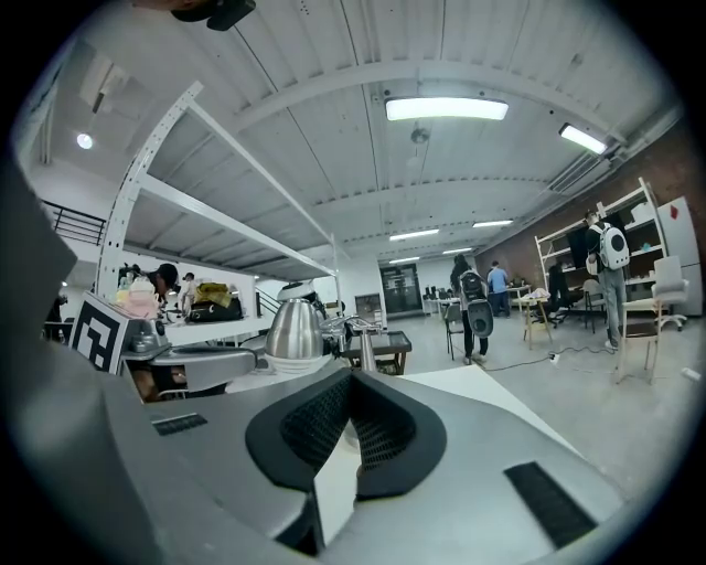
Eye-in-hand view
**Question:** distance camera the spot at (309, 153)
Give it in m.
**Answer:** Approximately 1.661 metres.

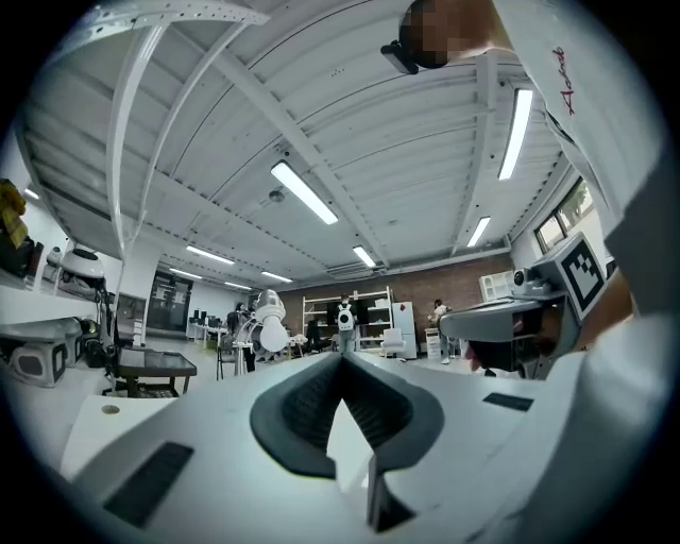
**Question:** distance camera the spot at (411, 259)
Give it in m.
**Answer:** Approximately 4.538 metres.

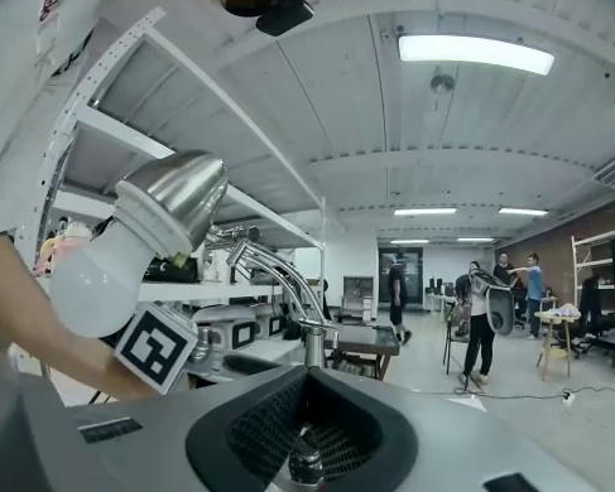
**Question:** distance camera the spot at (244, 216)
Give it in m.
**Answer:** Approximately 1.070 metres.

